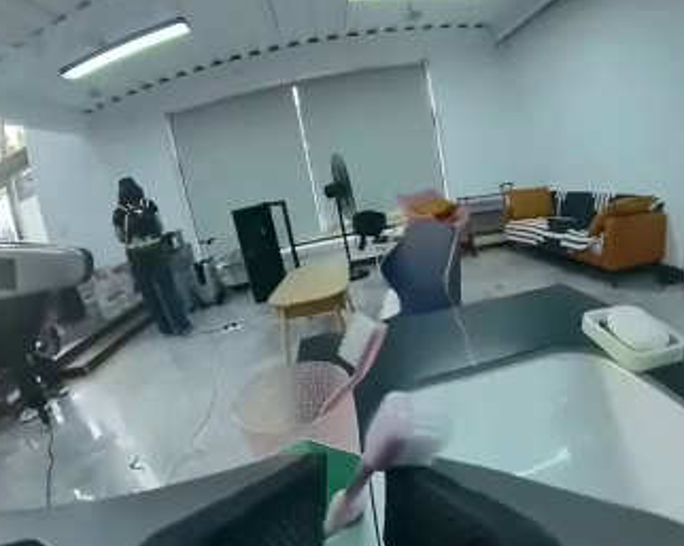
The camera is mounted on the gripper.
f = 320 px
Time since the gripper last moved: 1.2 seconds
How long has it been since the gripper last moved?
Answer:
1.2 seconds
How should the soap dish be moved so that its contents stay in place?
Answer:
Keep it level and move it slowly so the soap doesn't slide out.
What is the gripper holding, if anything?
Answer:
A toothbrush
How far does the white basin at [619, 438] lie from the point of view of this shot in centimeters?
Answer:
Roughly 25 cm
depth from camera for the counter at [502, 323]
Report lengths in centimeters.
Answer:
Roughly 44 cm
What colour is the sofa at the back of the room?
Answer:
Orange-brown
